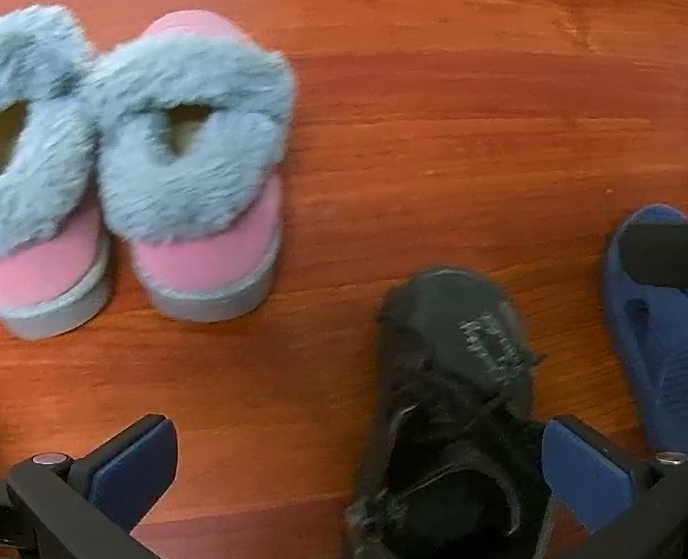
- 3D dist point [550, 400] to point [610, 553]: 24.2cm
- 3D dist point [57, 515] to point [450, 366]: 18.9cm
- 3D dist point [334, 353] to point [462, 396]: 8.3cm
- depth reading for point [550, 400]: 29.8cm
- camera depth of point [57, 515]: 7.9cm
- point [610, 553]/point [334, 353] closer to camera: Point [610, 553]
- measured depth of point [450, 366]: 24.7cm
